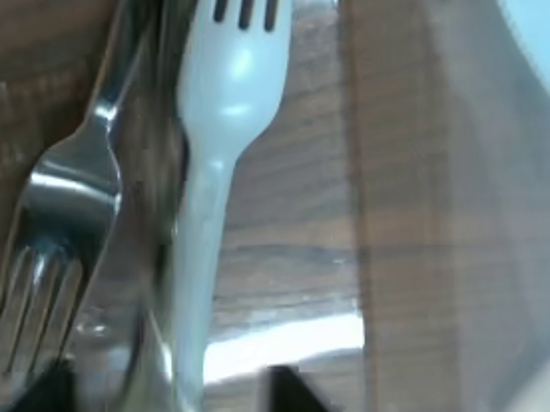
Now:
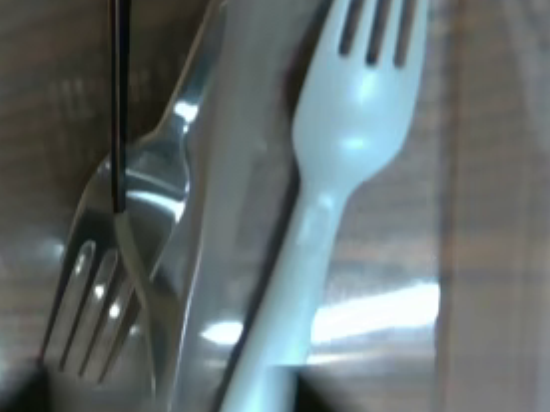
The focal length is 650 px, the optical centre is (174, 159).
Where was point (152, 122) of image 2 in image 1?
[77, 120]
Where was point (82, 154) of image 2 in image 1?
[12, 156]
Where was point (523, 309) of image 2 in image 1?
[437, 278]
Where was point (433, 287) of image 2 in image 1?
[353, 264]
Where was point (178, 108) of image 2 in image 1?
[100, 104]
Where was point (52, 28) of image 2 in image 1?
out of view
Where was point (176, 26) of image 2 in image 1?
[92, 28]
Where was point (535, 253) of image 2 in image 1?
[441, 223]
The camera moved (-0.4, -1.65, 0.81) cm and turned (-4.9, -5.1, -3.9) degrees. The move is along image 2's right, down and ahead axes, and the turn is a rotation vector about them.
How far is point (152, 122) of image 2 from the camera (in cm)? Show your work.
In image 1: (77, 120)
Lens distortion: small
With the camera's turn undone = (77, 120) rotated by (4.9, 5.1, 3.9) degrees = (140, 60)
Parallax in y = 60 − 122 = -62 px
Pixels from centre = 60 − 159 = -99 px
Depth = (focal length × move down − pixels from centre × move ahead) ÷ parallax = (650 × (-1.65) − (-99) × 0.81) ÷ (-62) = (-1072.5 − (-80.19)) ÷ (-62) = -992.31 ÷ (-62) = 16.0 cm
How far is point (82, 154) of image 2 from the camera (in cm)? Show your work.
In image 1: (12, 156)
Lens distortion: small
With the camera's turn undone = (12, 156) rotated by (4.9, 5.1, 3.9) degrees = (74, 92)
Parallax in y = 92 − 154 = -62 px
Pixels from centre = 92 − 159 = -67 px
Depth = (focal length × move down − pixels from centre × move ahead) ÷ parallax = (650 × (-1.65) − (-67) × 0.81) ÷ (-62) = (-1072.5 − (-54.27)) ÷ (-62) = -1018.23 ÷ (-62) = 16.4 cm
